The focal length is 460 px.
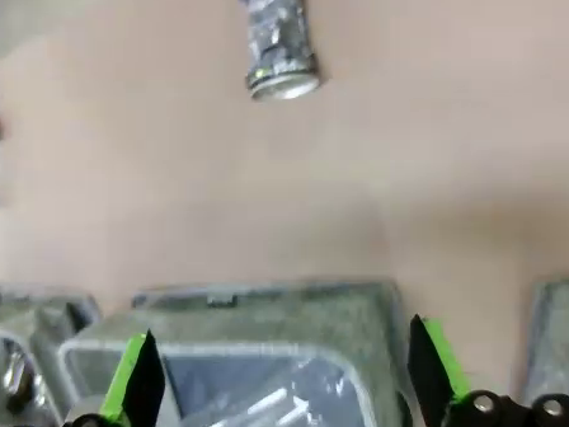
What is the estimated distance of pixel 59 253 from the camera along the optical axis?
1.701 feet

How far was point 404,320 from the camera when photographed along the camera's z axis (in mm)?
344

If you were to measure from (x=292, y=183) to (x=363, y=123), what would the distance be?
0.075 metres

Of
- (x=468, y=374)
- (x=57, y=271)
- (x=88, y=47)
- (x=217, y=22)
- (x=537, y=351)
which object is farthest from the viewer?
(x=57, y=271)

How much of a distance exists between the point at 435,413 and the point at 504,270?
0.227 m

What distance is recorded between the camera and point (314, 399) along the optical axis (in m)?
0.388

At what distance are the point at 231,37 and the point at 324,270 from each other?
0.209m

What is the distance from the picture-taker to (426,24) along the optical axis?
0.304 meters

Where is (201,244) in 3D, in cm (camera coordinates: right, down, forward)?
(-7.6, 2.8, 41.9)

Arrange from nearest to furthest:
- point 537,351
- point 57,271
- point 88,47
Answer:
point 537,351
point 88,47
point 57,271

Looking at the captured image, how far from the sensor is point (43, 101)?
491 mm

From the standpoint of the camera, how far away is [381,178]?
338mm

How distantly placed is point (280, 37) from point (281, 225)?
151 millimetres

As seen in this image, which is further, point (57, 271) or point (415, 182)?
point (57, 271)

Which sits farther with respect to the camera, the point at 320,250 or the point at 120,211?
the point at 120,211

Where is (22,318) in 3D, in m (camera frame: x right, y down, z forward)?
(-0.302, 0.119, 0.464)

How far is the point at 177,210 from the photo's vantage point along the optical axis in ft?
1.391

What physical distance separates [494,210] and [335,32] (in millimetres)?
176

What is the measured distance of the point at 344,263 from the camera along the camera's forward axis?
0.361 metres

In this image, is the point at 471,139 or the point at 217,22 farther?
the point at 217,22

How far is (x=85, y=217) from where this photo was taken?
48.4 cm

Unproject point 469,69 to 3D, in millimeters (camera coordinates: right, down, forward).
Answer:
(130, -101, 297)

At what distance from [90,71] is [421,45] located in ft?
1.101
